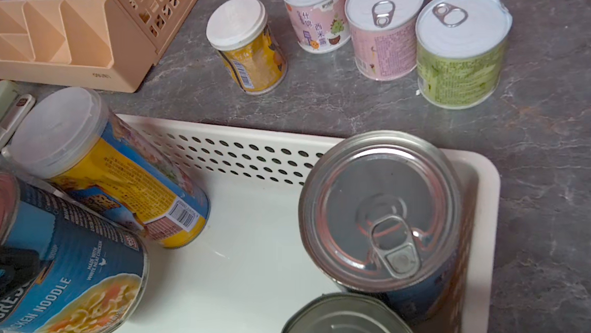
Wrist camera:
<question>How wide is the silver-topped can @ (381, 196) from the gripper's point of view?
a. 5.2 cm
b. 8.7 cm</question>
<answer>b</answer>
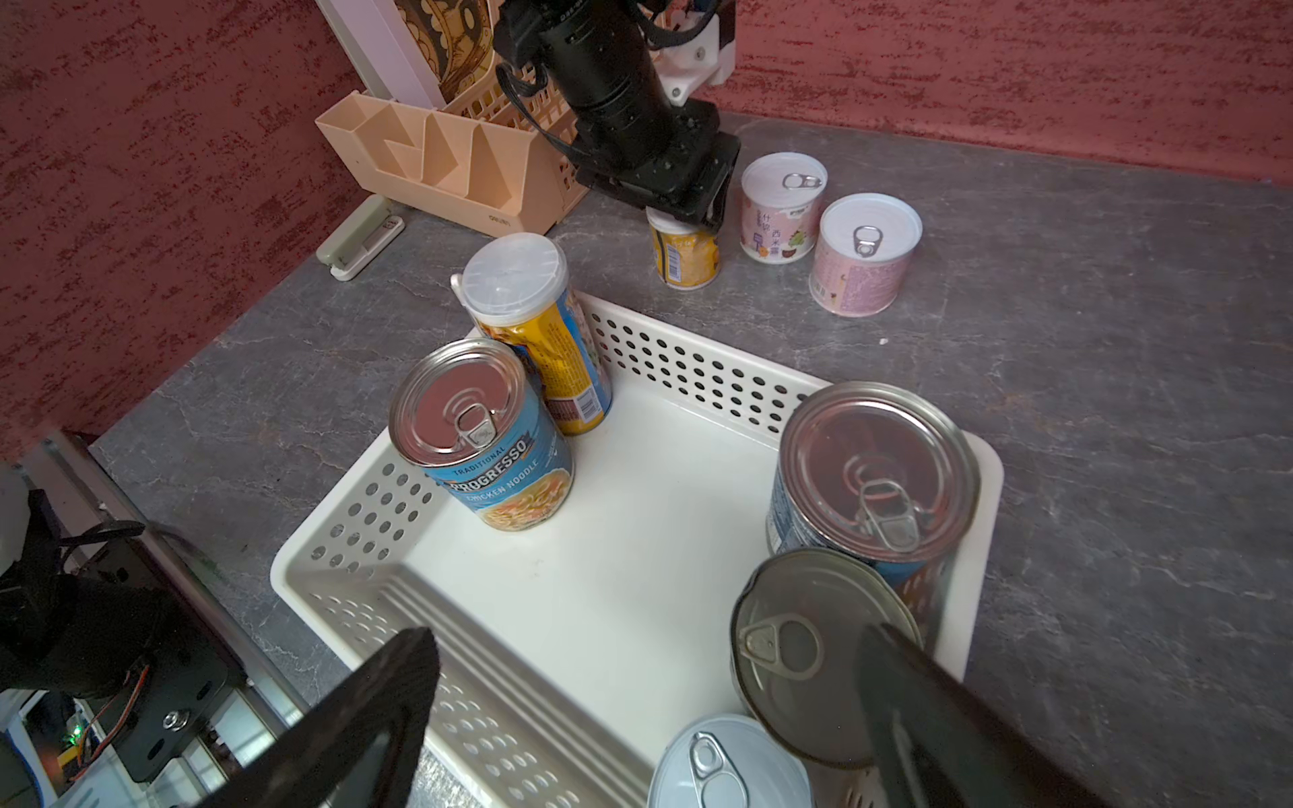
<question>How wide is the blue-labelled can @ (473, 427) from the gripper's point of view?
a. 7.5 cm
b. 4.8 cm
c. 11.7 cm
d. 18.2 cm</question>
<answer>a</answer>
